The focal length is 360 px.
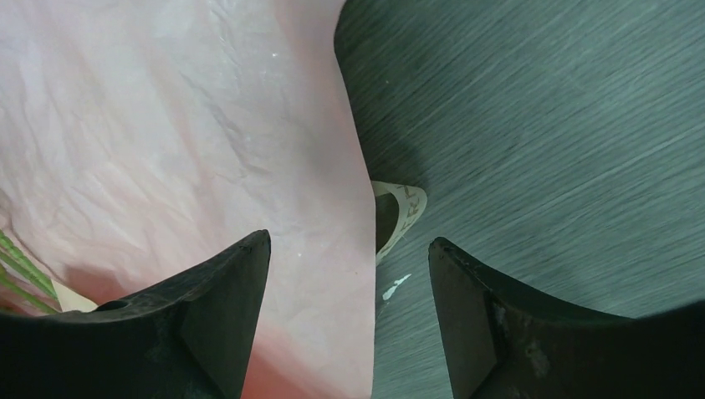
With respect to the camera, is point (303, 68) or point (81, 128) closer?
point (303, 68)

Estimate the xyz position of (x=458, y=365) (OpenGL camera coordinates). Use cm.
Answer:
(3.2, -4.9, -10.7)

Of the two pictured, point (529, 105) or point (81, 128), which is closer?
point (529, 105)

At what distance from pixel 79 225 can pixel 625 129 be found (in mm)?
324

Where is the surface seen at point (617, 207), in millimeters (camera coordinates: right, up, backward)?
(121, -3, -162)

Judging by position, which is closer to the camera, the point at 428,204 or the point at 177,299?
the point at 177,299

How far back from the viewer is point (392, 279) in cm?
21.1

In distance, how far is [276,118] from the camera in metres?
0.176

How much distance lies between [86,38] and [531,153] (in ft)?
0.745

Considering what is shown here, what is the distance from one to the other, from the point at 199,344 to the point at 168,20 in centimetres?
15.1

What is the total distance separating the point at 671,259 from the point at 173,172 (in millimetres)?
260

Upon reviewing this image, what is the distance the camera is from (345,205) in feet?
0.609

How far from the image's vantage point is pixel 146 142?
0.202 m

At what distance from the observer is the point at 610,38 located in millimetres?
135

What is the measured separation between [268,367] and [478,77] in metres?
0.241

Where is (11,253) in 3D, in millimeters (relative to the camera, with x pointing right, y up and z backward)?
(-260, -41, -275)

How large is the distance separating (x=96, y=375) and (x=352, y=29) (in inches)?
5.80

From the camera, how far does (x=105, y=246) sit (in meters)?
0.256

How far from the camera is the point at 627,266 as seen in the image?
0.570 feet

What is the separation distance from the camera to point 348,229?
19.1cm

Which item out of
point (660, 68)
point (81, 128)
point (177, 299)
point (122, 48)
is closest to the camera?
point (177, 299)

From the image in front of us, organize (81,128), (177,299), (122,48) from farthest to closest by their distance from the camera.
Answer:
(81,128) → (122,48) → (177,299)

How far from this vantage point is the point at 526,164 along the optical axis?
0.534 feet
